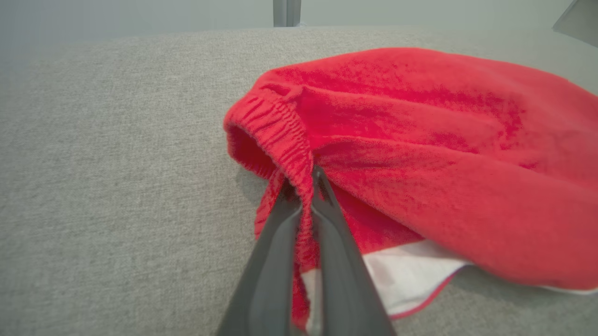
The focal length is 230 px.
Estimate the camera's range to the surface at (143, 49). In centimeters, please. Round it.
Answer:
Estimated at 21cm.
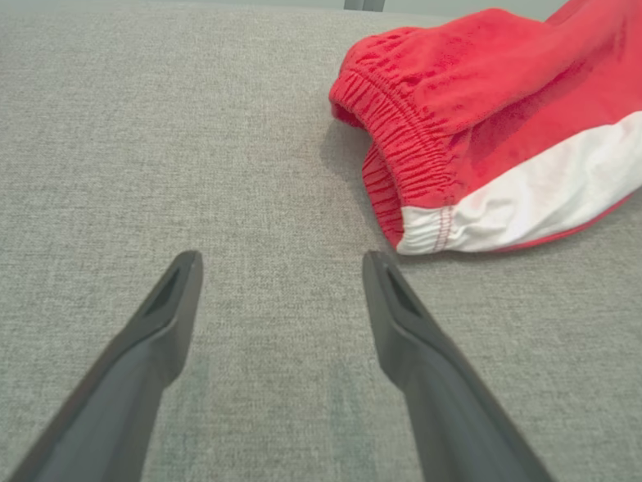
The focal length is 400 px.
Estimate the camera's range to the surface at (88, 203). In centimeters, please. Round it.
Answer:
Estimated at 16cm.
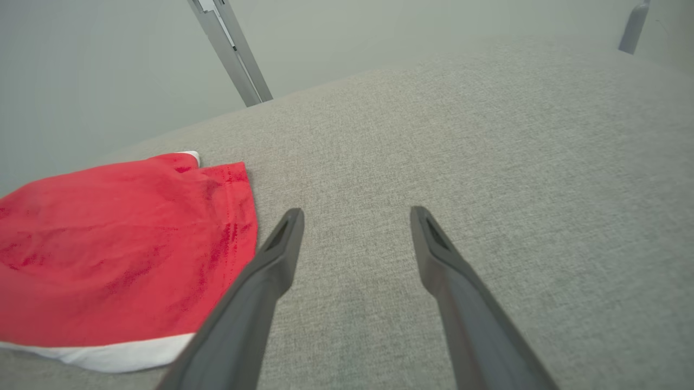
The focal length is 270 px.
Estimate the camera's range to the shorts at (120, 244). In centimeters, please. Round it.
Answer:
Estimated at 16cm.
